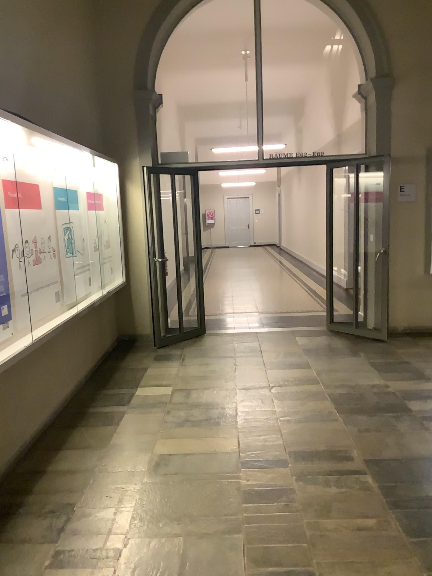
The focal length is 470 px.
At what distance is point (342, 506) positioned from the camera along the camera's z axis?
2.49 metres

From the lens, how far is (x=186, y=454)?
3104 millimetres

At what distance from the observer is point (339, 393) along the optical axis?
3973 millimetres

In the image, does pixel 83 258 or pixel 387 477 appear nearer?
pixel 387 477

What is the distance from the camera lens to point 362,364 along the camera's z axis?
466 centimetres

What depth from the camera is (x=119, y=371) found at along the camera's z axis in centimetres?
483

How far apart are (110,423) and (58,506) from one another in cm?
103

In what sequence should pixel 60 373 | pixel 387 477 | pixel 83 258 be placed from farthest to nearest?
pixel 83 258 → pixel 60 373 → pixel 387 477

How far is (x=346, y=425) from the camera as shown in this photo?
3.40 metres

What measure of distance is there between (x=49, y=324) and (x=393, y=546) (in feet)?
8.71

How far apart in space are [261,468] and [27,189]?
2417mm

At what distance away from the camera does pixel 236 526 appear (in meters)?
2.38

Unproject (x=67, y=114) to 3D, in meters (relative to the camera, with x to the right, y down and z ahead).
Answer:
(-1.33, -1.51, 4.28)

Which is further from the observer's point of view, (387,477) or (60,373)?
(60,373)

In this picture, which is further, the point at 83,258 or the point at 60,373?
the point at 83,258

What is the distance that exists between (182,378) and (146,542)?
89.8 inches

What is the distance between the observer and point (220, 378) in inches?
177

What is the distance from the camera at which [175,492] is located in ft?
8.81

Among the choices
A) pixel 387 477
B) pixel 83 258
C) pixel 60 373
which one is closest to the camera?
pixel 387 477

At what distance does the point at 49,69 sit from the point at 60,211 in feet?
3.88

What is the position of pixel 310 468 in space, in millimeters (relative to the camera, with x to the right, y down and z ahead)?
(576, 1125, 2863)

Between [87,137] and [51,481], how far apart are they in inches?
132

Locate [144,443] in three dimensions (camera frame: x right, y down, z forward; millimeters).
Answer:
(-491, 1117, 3279)
